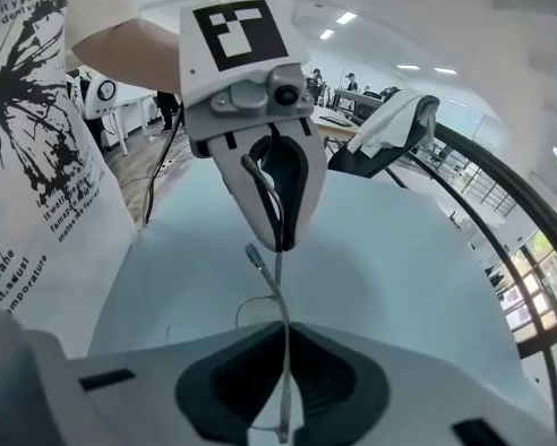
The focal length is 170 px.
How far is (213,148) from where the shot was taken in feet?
0.404

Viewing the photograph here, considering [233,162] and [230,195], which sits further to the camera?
[230,195]

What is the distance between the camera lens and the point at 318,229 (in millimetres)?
303

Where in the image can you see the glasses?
(274, 285)

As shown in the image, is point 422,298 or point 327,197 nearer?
point 422,298

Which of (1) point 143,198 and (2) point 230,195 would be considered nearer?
(2) point 230,195

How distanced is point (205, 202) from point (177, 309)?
20.2cm

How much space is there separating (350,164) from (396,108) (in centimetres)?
35.1

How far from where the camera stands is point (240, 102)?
108 mm

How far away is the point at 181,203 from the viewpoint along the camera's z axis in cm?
30.9

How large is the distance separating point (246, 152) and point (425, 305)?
1.104 ft

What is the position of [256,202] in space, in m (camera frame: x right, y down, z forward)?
(-0.017, -0.017, 0.135)

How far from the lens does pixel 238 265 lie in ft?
0.758

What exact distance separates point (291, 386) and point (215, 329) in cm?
10.2

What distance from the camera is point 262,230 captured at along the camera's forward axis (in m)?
0.137

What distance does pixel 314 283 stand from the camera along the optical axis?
0.223 metres

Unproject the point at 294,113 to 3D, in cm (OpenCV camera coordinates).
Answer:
(1.3, -9.2, 13.2)

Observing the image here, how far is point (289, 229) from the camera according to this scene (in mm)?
144
